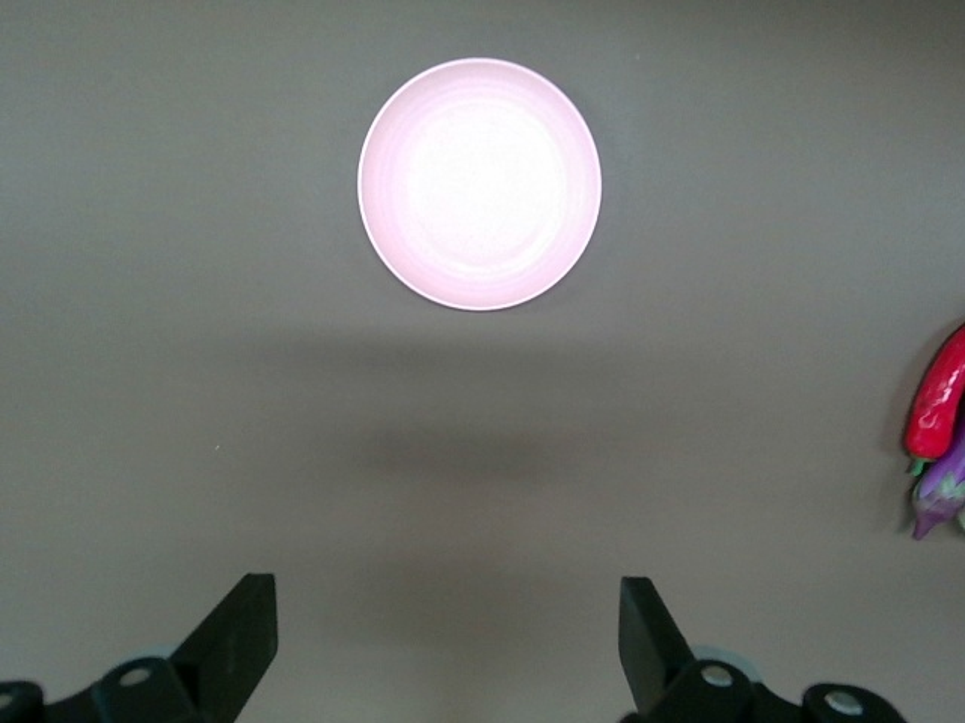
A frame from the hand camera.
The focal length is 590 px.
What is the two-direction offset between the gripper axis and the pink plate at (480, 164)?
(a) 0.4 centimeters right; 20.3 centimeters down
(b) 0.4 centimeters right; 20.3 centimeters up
b
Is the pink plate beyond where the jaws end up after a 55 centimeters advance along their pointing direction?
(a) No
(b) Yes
a
